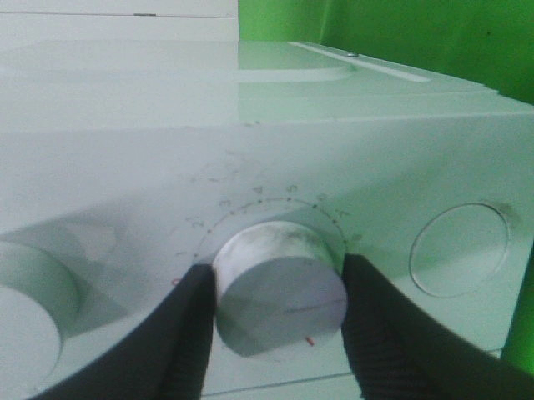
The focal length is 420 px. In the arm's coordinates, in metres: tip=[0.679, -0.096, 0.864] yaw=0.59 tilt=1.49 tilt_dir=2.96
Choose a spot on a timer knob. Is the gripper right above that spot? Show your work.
Timer knob: pixel (279, 287)
Spot straight below the gripper: (268, 293)
Error right in the image ≈ 0.015 m
Error up in the image ≈ -0.001 m
Image right, in the arm's axes = (cos(yaw), sin(yaw)) = (cos(0.59), sin(0.59)) = (0.831, 0.556)
Image up, in the arm's axes = (-sin(yaw), cos(yaw)) = (-0.556, 0.831)
Move = error right × image right + error up × image up = 0.015 × (0.831, 0.556) + (-0.001) × (-0.556, 0.831) = (0.013, 0.008) m
Goal = tip + move = (0.679, -0.096) + (0.013, 0.008) = (0.692, -0.088) m
Length of the move = √(0.013² + 0.008²) = 0.015 m
Lined up (within 0.02 m)? 0.015 < 0.02, so yes
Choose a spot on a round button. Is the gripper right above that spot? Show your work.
Round button: pixel (459, 250)
Spot straight below the gripper: (268, 293)
Error right in the image ≈ 0.001 m
Error up in the image ≈ 0.015 m
Image right, in the arm's axes = (cos(yaw), sin(yaw)) = (cos(0.59), sin(0.59)) = (0.831, 0.556)
Image up, in the arm's axes = (-sin(yaw), cos(yaw)) = (-0.556, 0.831)
Move = error right × image right + error up × image up = 0.001 × (0.831, 0.556) + 0.015 × (-0.556, 0.831) = (-0.008, 0.013) m
Goal = tip + move = (0.679, -0.096) + (-0.008, 0.013) = (0.671, -0.083) m
Length of the move = √((-0.008)² + 0.013²) = 0.015 m
Lined up (within 0.02 m)? 0.015 < 0.02, so yes
